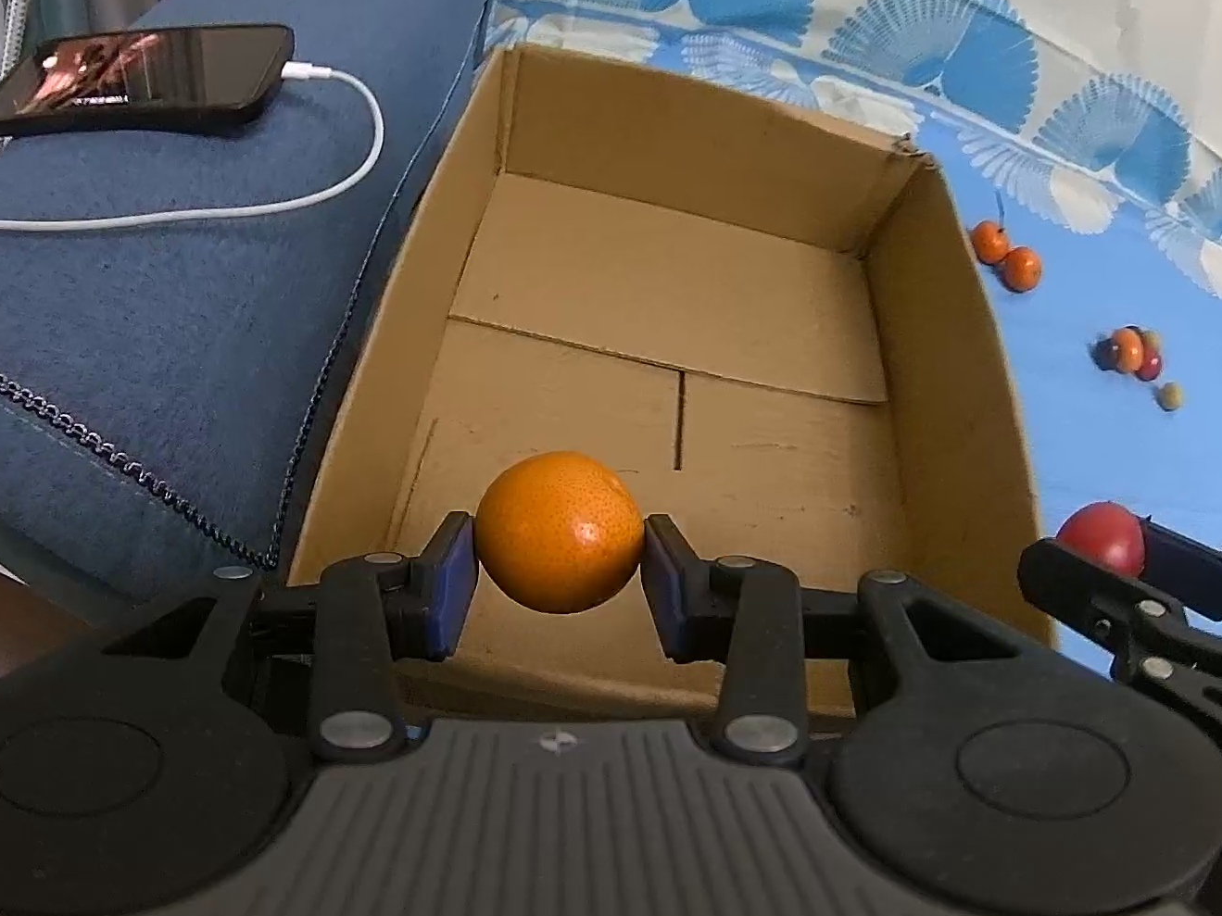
Please tell me whether the blue padded armrest @ column 198, row 348 or the cardboard box @ column 723, row 294 is farther from the camera.
Answer:
the cardboard box
Between the orange @ column 559, row 528 and the phone @ column 203, row 76, which is at greater depth?
Answer:
the phone
